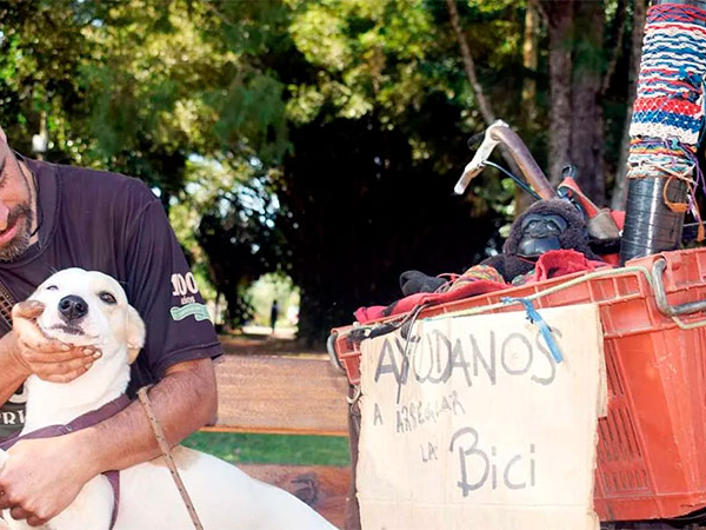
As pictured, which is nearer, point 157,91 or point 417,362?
point 417,362

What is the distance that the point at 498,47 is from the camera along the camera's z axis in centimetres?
1331

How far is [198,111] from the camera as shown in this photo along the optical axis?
42.9 ft

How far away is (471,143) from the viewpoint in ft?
13.5

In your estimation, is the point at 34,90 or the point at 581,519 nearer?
the point at 581,519

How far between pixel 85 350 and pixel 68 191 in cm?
52

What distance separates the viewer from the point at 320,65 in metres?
16.2

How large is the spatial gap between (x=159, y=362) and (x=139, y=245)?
1.05ft

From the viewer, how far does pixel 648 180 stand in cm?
276

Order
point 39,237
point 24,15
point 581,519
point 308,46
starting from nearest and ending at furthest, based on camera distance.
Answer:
point 581,519, point 39,237, point 24,15, point 308,46

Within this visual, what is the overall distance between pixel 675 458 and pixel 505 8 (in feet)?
35.9

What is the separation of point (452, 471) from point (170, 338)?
0.81 meters

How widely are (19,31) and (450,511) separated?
397 inches

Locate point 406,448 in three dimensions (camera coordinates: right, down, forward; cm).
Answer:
(14, 46, 266)

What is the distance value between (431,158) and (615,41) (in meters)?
5.06

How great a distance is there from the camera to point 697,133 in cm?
276

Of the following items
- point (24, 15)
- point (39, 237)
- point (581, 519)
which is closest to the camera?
point (581, 519)

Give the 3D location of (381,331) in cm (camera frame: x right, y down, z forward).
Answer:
(8, 18, 285)

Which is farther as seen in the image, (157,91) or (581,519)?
(157,91)

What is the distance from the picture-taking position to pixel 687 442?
2.46m

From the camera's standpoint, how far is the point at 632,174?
2804 millimetres

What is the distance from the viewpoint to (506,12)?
12703 millimetres

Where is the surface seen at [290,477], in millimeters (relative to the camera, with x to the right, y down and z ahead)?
(-229, 773, 3814)
